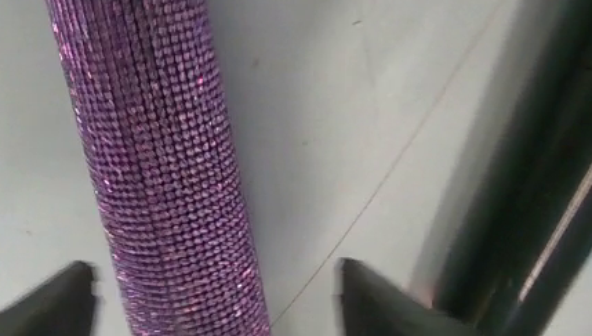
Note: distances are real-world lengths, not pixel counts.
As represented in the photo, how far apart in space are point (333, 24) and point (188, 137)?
57mm

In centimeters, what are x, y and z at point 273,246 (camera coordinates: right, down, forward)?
(-0.8, 2.6, 19.2)

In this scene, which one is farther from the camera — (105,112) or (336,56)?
(336,56)

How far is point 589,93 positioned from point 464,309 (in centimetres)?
6.9

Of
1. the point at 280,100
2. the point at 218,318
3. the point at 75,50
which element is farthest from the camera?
the point at 280,100

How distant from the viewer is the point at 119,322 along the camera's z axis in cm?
19.3

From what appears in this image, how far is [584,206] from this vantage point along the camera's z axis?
16.8 cm

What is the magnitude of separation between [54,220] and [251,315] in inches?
2.76

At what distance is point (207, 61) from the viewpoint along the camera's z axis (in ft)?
0.47

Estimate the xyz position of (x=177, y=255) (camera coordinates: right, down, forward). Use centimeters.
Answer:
(-3.0, 2.2, 14.7)

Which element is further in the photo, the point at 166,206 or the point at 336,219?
the point at 336,219

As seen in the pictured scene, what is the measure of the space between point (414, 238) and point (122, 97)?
0.355 ft

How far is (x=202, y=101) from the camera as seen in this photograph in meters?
0.14

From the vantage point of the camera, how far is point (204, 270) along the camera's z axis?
5.93 inches

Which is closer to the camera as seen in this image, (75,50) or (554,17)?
(75,50)

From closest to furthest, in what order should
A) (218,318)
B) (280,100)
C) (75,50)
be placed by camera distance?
(75,50), (218,318), (280,100)

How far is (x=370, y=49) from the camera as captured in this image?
6.92 inches

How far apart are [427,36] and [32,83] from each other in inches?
4.47

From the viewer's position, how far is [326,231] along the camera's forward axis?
0.634ft

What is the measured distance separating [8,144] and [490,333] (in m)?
0.15

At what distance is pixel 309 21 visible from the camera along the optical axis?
0.17 meters

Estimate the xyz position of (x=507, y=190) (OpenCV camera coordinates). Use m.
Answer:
(0.058, 0.007, 0.175)

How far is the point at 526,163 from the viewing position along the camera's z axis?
0.557ft
